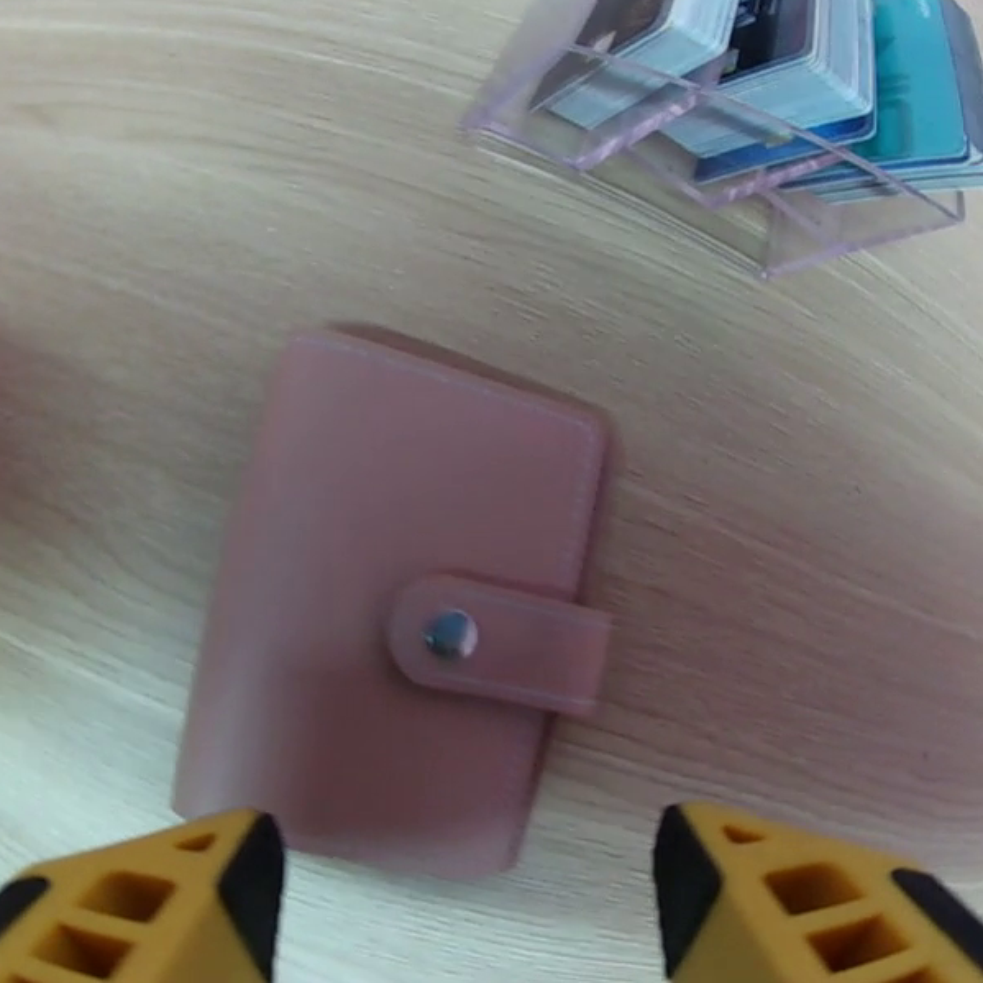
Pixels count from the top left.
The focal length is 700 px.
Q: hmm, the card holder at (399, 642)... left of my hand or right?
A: left
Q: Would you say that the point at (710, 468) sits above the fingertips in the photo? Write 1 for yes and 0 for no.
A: 1
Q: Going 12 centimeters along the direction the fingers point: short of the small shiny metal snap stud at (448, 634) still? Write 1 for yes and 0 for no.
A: 0
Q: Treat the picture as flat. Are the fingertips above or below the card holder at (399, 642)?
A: below
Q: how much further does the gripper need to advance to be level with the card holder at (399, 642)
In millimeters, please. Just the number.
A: 48
